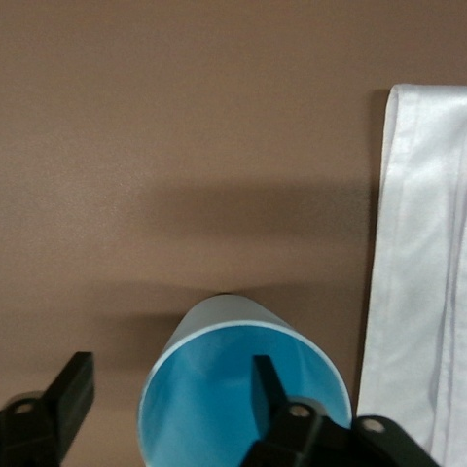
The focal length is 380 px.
Rotate the picture 90 degrees anticlockwise: which edge, bottom or top, is the cloth at [433, 357] now closer to? Format: JSON
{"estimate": "top"}

Which side edge of the image is the cloth at [433, 357] not close to, left or right? Format: JSON
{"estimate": "left"}

